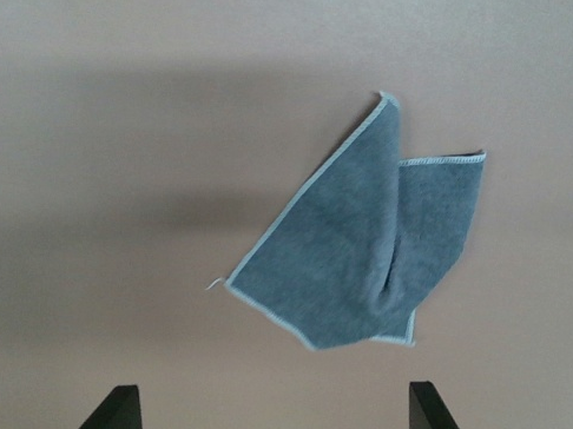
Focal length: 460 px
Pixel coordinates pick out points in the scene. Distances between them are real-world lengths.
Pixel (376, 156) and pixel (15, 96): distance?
Approx. 306mm
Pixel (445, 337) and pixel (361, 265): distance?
Approx. 128mm
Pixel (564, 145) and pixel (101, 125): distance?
Approx. 396mm
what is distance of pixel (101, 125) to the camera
Approx. 397mm
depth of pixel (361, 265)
Approx. 423mm
